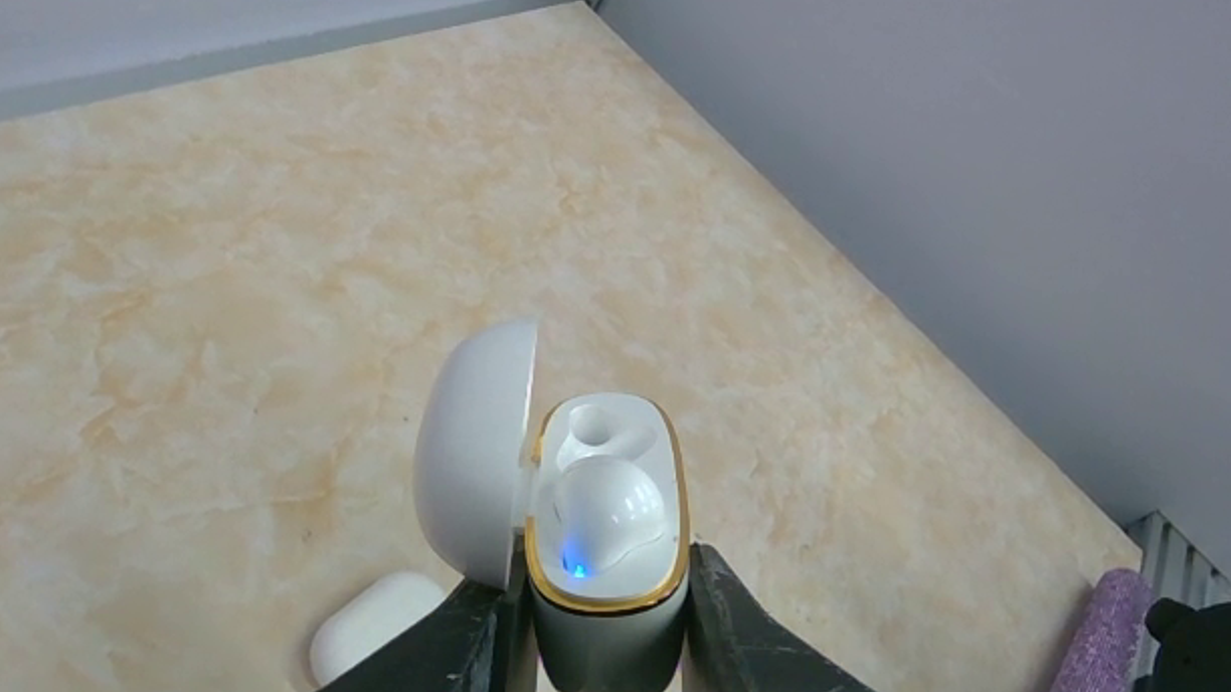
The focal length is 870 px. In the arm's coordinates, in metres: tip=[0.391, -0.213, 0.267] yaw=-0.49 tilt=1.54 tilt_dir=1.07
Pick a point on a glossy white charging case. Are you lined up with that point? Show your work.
Glossy white charging case: pixel (576, 491)
Spot straight below the gripper: (605, 565)
Error right in the image ≈ -0.018 m
Error up in the image ≈ -0.009 m, after correcting for the viewing angle (in raw pixels, the point is above the landing spot)
Image right, in the arm's axes = (cos(yaw), sin(yaw)) = (cos(-0.49), sin(-0.49)) = (0.882, -0.471)
Image up, in the arm's axes = (-sin(yaw), cos(yaw)) = (0.471, 0.882)
Move = error right × image right + error up × image up = -0.018 × (0.882, -0.471) + (-0.009) × (0.471, 0.882) = (-0.020, 0.001) m
Target = tip + move = (0.391, -0.213) + (-0.020, 0.001) = (0.371, -0.212) m
Distance to move = √((-0.020)² + 0.001²) = 0.02002 m
Lined up (within 0.02 m)? 0.02002 ≥ 0.02, so no
